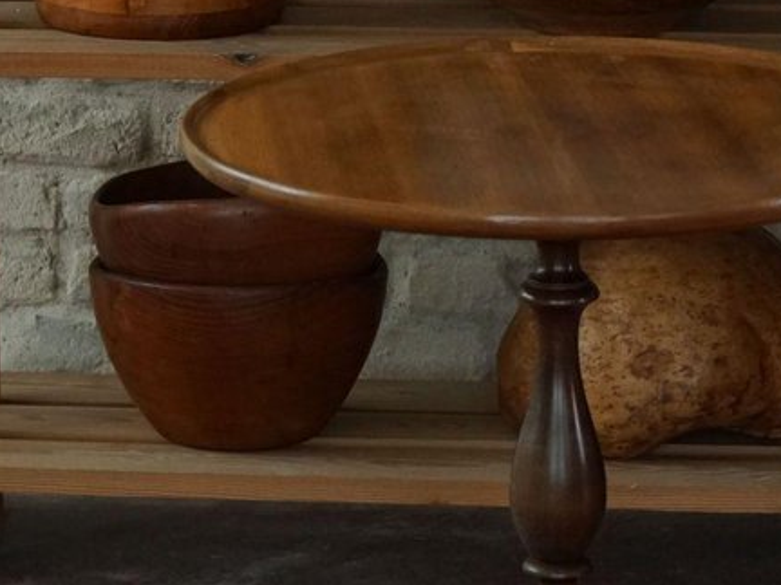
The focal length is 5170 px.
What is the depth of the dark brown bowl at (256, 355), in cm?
519.8
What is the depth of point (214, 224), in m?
5.14
